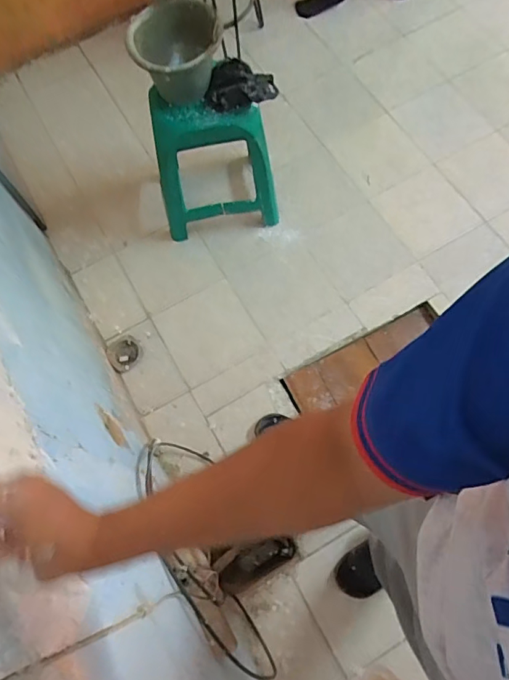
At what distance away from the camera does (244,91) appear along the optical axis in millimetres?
1368

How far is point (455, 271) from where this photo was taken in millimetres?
1702

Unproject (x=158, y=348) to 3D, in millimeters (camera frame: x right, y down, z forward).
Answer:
(-332, 30, 1635)

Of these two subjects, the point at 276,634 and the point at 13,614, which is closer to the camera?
the point at 13,614

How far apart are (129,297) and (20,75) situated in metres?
1.313

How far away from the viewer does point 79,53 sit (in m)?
2.332

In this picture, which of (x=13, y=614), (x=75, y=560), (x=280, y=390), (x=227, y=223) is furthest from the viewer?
(x=227, y=223)

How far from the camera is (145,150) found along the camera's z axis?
2.006 meters

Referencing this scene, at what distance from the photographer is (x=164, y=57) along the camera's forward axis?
56.95 inches

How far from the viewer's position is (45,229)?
184.0cm

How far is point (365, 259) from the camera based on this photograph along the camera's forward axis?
1734mm

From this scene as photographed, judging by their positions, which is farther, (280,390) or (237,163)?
(237,163)

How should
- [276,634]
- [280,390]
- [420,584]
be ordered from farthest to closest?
[280,390], [276,634], [420,584]

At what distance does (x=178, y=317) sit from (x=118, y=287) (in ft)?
0.855

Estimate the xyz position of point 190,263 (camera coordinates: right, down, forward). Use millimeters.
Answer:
(-241, -285, 1763)

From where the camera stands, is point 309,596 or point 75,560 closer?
point 75,560

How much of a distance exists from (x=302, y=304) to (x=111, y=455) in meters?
0.869

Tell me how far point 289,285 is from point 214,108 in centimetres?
61.1

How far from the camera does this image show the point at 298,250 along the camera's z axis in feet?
5.796

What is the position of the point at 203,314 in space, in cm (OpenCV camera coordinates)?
(-18.3, -9.2, 167.6)

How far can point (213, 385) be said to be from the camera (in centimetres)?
158.0

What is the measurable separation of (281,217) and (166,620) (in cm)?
139.3

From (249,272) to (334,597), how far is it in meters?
1.066
